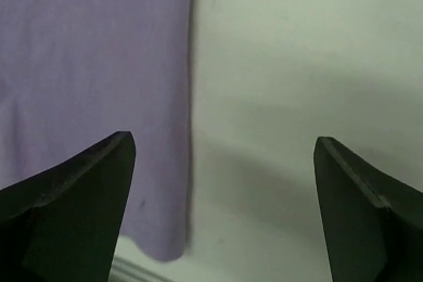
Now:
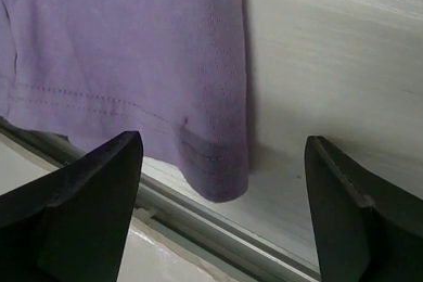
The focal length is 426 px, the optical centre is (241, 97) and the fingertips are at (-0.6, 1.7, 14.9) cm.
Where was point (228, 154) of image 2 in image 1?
[173, 229]
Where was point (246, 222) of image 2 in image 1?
out of view
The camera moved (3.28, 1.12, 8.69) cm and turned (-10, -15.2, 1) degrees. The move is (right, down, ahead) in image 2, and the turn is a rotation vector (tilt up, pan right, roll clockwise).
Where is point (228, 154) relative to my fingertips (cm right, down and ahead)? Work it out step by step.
In image 1: (173, 229)
Lens distortion: small
Without the rotation = (173, 229) rotated by (10, 15.2, -1) degrees = (289, 150)
Disparity in x = 289 − 228 = 61 px
Pixels from centre = 289 − 241 = 48 px
Depth = (focal length × move right − pixels from centre × move ahead) / disparity = (426 × 3.28 − 48 × 8.69) / 61 = (1397.28 − 417.12) / 61 = 980.16 / 61 = 16.1 cm
Right of the camera = (x − centre x) × depth / focal length = (228 − 241) × 16.1 / 426 = -0.5 cm
Down from the camera = (y − centre y) × depth / focal length = (154 − 97) × 16.1 / 426 = 2.2 cm
From the fingertips = (right, down, depth) − fingertips = (-0.5, 2.2, 16.1) − (-0.6, 1.7, 14.9) = (0.1, 0.5, 1.2) cm
Would the fingertips close on that exact spot? maybe
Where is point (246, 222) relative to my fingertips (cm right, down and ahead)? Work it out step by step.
In image 1: out of view, so can't triangulate
Depth ≈ 18.8 cm
Right of the camera = (x − centre x) × depth / focal length = (246 − 241) × 18.8 / 426 = 0.2 cm
Down from the camera = (y − centre y) × depth / focal length = (222 − 97) × 18.8 / 426 = 5.5 cm
From the fingertips = (right, down, depth) − fingertips = (0.2, 5.5, 18.8) − (-0.6, 1.7, 14.9) = (0.8, 3.8, 3.9) cm
Would the fingertips close on that exact spot? no
